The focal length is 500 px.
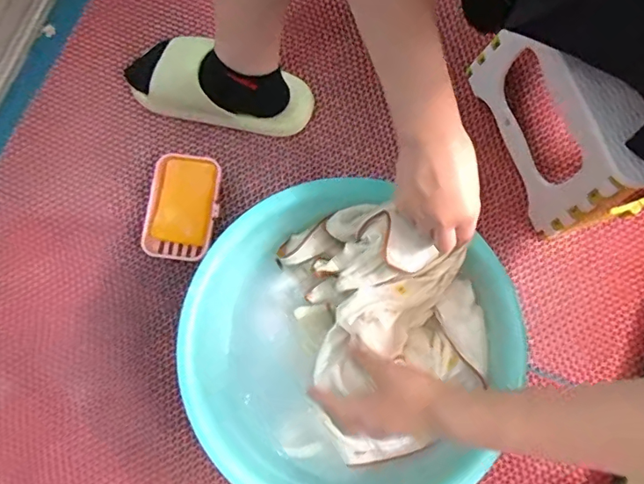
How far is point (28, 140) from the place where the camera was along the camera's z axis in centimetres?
65.8

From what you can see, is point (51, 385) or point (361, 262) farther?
point (51, 385)

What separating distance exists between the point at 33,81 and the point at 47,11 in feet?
0.312

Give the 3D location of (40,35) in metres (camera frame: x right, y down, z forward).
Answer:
(-0.385, -0.283, 0.680)

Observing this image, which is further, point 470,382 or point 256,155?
point 256,155

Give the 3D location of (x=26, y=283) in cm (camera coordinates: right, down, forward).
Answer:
(-37.4, 5.2, 63.0)

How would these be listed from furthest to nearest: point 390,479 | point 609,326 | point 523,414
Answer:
point 609,326 → point 390,479 → point 523,414

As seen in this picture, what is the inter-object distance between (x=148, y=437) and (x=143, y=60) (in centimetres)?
47.1

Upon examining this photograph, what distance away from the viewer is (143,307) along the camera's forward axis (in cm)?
62.8

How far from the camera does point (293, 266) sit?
0.552m

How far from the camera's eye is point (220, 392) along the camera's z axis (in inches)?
19.73

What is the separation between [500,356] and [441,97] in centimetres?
26.2

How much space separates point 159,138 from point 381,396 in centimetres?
45.8

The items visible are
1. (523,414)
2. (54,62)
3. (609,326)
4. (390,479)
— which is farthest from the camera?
(54,62)

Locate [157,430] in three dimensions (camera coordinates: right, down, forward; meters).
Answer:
(-0.197, 0.226, 0.596)

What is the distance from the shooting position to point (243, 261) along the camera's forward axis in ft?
1.713

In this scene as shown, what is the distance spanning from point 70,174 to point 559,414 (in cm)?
62.9

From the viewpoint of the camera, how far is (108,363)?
61.6cm

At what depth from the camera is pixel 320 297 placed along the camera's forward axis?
0.540 m

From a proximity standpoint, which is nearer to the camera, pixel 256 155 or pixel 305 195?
pixel 305 195

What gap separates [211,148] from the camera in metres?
0.656

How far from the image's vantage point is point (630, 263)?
0.615m

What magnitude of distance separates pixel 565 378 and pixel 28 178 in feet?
2.365
